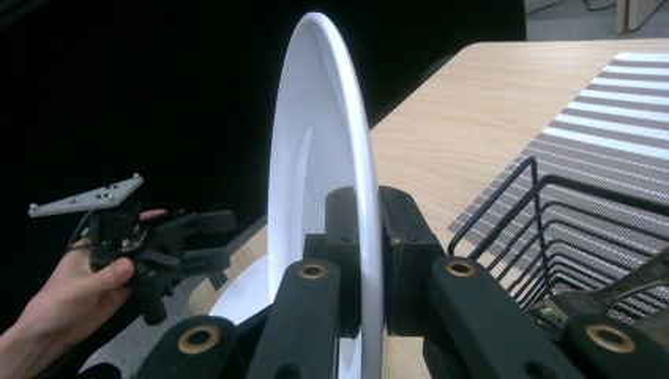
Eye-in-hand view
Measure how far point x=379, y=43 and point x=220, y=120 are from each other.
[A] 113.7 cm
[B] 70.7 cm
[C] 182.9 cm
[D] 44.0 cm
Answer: [B] 70.7 cm
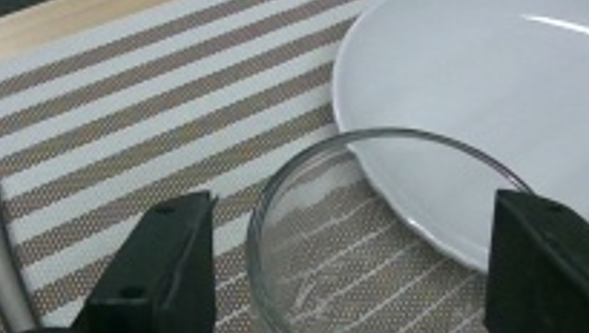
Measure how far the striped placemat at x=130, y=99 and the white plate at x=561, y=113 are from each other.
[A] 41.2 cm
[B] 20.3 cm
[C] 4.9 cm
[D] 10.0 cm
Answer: [B] 20.3 cm
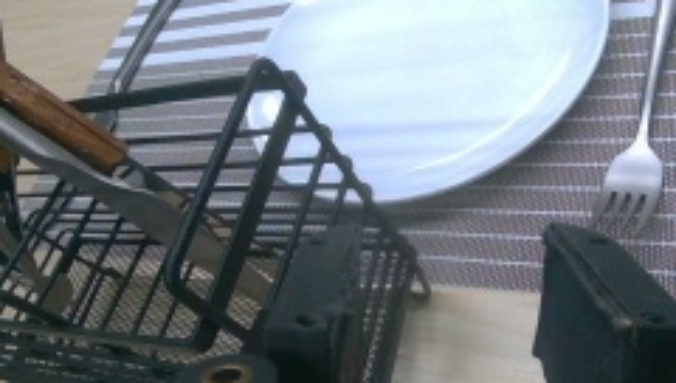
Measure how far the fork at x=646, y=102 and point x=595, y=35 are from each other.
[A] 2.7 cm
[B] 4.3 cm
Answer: [B] 4.3 cm
